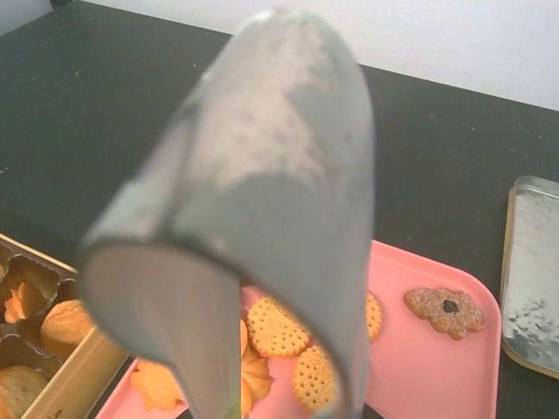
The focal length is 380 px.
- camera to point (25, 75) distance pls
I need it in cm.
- Roughly 50.0 centimetres.
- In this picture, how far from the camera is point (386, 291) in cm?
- Roughly 29.4 centimetres.
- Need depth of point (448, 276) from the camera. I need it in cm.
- Roughly 29.8 centimetres.
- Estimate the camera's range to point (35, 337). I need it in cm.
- Roughly 22.9 centimetres.
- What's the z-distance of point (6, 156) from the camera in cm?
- Roughly 39.3 centimetres.
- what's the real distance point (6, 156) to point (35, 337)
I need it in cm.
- Roughly 25.4 centimetres.
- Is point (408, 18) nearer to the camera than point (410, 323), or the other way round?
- Point (410, 323).
